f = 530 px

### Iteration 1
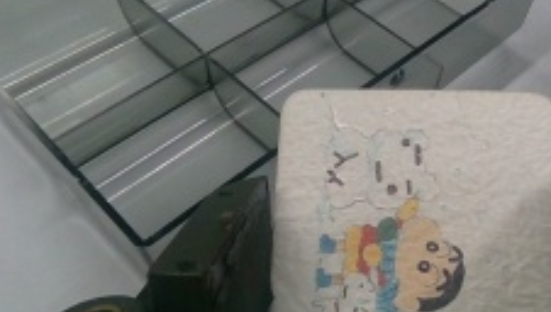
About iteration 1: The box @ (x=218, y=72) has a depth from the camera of 7.6 inches.

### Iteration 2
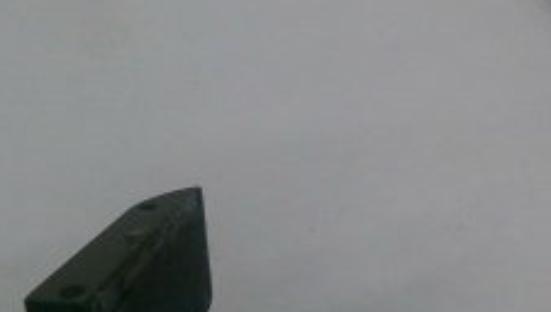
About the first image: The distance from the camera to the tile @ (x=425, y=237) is 3.4 inches.
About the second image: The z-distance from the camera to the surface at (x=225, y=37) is 9.4 inches.
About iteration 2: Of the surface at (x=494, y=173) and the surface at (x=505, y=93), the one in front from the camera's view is the surface at (x=494, y=173).
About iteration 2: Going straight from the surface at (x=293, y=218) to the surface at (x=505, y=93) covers 4.8 inches.
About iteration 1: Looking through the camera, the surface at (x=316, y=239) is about 3.5 inches away.
